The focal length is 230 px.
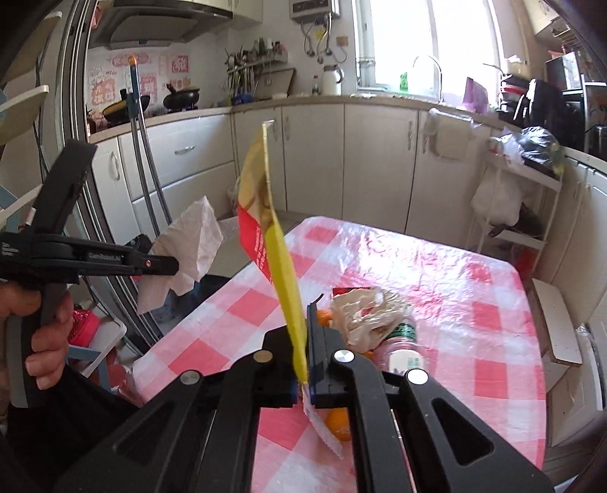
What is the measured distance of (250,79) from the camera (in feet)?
4.744

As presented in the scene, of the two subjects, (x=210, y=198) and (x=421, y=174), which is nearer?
(x=421, y=174)

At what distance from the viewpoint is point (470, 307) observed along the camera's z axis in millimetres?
289

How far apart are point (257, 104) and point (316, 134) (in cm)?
44.1

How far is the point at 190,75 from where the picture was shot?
4.322 ft

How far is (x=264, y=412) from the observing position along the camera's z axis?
0.618 ft

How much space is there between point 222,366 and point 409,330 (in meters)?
0.209

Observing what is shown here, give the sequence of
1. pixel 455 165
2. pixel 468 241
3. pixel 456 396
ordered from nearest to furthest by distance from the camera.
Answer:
pixel 456 396
pixel 455 165
pixel 468 241

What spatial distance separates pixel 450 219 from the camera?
1.006 m

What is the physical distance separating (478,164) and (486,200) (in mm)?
224

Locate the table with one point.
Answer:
(455, 288)

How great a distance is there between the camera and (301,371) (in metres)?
0.070

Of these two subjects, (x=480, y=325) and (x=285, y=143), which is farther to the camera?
(x=285, y=143)

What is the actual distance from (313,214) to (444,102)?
1.152 metres

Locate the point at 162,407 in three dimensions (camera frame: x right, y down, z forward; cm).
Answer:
(-4.2, 4.7, 4.9)

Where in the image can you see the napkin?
(189, 247)

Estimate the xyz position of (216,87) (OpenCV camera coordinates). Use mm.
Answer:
(-776, -1487, 1579)

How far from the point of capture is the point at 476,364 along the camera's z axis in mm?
207

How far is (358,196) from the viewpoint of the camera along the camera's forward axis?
4.044ft
